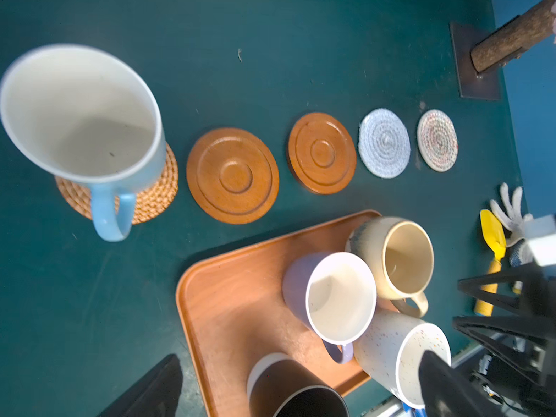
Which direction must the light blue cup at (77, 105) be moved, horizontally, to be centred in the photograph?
Right
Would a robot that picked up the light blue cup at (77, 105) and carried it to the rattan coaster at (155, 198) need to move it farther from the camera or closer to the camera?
Farther
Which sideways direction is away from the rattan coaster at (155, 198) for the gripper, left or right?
Right
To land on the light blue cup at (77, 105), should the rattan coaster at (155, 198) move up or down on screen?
Up
